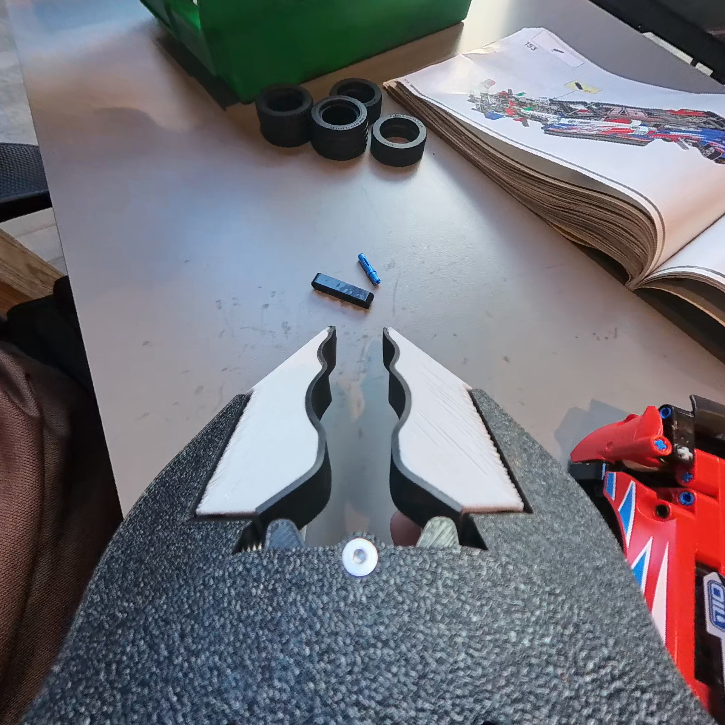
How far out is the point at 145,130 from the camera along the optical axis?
24.5cm

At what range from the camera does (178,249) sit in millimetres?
201

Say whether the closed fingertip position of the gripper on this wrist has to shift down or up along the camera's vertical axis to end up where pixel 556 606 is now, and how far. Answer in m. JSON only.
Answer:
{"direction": "down", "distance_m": 0.051}

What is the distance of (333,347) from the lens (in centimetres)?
13.0

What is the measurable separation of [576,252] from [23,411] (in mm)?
371

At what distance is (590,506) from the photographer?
0.210 ft

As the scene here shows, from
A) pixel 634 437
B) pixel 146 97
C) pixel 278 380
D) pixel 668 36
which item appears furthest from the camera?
pixel 668 36

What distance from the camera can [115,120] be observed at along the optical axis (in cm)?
24.8

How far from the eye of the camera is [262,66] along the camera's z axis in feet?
0.802

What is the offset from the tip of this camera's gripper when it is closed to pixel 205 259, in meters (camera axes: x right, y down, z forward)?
(-0.102, -0.053, 0.046)

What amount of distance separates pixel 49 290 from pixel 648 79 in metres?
1.156

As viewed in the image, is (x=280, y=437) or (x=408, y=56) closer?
(x=280, y=437)

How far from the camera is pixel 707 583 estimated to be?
9.4 cm

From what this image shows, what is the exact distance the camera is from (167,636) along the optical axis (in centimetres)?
4.3

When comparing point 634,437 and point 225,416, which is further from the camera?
point 634,437

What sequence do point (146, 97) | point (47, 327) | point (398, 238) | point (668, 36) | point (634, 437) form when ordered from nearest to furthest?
1. point (634, 437)
2. point (398, 238)
3. point (146, 97)
4. point (47, 327)
5. point (668, 36)

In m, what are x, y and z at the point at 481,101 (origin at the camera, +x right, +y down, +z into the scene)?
(0.097, -0.213, 0.248)

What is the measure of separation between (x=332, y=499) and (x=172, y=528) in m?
0.097

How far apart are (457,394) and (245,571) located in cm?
7.1

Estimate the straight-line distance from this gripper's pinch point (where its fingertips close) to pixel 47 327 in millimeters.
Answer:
323

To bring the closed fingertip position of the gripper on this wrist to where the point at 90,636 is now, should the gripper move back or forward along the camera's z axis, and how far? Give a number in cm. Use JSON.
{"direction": "back", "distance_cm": 10.7}

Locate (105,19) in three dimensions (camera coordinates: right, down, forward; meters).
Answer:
(-0.259, -0.346, 0.307)

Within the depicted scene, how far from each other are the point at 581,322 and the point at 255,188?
0.792ft

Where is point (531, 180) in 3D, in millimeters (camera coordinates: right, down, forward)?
(118, -126, 211)

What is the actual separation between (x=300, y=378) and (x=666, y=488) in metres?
0.150

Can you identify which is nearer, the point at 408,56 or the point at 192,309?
the point at 192,309

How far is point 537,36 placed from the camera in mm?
303
